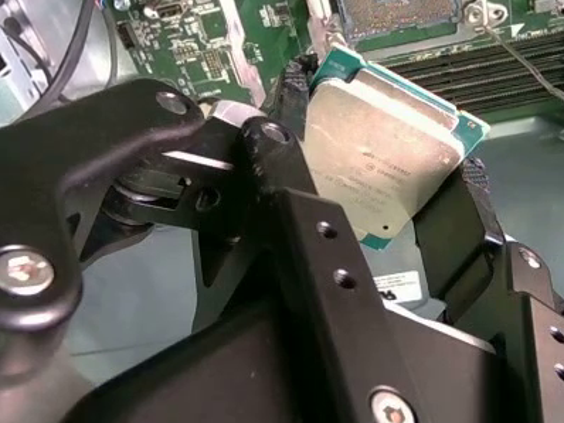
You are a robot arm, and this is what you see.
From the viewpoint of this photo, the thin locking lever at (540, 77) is 28 cm away.
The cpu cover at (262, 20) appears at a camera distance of 28 cm.
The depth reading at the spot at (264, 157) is 11 cm.
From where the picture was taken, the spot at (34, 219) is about 7 cm away.
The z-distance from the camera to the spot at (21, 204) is 8 cm.
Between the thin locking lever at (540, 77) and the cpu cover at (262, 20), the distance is 15 cm.
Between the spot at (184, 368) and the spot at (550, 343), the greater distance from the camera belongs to the spot at (550, 343).
